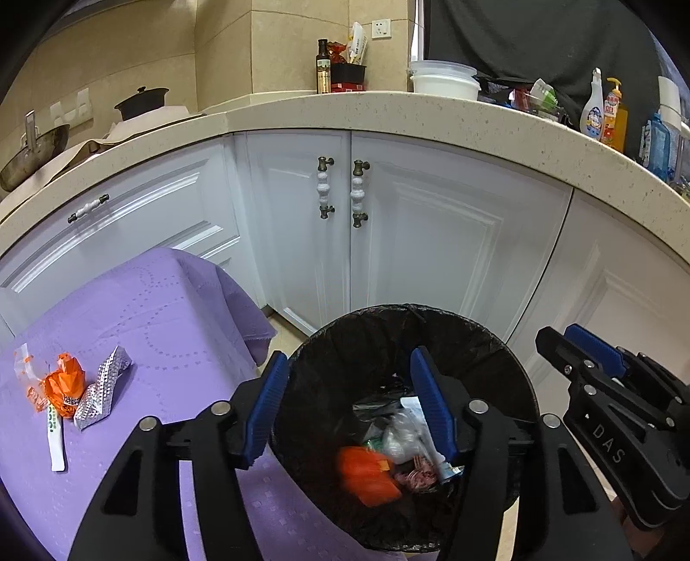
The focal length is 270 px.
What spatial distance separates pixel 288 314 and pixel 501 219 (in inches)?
28.69

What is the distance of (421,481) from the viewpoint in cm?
25.1

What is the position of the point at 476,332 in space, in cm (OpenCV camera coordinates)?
(15.3, 5.0, 29.1)

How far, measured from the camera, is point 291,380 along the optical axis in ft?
0.835

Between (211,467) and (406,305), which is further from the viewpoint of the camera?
(406,305)

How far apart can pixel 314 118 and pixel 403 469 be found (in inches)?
21.01

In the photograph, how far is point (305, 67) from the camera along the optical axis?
65.4cm

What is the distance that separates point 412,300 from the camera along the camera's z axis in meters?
0.479

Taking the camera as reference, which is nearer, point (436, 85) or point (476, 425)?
point (476, 425)

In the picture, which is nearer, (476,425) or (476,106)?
(476,425)

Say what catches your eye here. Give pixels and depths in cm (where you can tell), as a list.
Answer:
- black liner (475, 336): 29.3 cm
- wok (35, 151)
- silver foil wrapper (104, 388)
- dark pot (140, 101)
- white strip (54, 436)
- blurred orange wrapper (367, 475): 26.2 cm

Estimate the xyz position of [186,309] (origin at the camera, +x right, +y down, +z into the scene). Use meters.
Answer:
(-0.155, 0.017, 0.218)

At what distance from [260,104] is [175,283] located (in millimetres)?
410

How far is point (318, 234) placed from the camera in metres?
0.550

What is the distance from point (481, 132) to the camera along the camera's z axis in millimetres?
231

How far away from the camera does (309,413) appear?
265mm

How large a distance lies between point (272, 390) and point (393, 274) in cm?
40.7

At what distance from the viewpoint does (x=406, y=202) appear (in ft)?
1.252
